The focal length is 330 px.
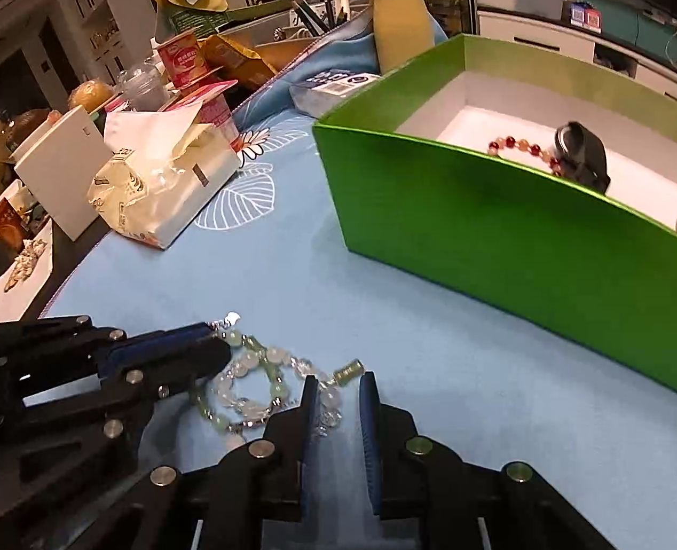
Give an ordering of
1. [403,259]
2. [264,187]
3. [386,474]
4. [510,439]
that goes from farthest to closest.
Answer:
[264,187] → [403,259] → [510,439] → [386,474]

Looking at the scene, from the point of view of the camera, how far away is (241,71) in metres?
0.336

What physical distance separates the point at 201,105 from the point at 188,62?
18.0cm

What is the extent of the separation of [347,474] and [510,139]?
0.239 metres

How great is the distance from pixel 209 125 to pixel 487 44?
228mm

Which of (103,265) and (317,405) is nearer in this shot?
(317,405)

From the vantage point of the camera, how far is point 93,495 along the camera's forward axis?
0.059 metres

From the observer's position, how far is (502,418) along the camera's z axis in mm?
107

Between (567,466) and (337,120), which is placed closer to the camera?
(567,466)

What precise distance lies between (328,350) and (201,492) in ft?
0.284

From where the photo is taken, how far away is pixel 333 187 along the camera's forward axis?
0.465 ft

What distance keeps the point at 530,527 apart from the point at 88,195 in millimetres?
351

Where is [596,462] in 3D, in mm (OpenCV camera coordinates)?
(103, 71, 83)

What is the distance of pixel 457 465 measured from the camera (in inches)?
2.62

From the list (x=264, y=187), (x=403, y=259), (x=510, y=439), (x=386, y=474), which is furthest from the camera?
(x=264, y=187)

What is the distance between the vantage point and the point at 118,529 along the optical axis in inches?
1.69

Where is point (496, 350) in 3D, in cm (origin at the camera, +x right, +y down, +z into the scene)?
(6.7, 3.1, 12.5)

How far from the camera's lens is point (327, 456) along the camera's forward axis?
0.112 m

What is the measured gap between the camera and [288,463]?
0.074 metres

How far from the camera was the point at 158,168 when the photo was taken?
19.4cm

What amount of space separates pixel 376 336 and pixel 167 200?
16.7cm

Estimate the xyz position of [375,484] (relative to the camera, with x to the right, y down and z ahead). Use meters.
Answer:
(0.009, 0.051, 0.069)

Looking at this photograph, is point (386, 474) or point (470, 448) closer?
point (386, 474)
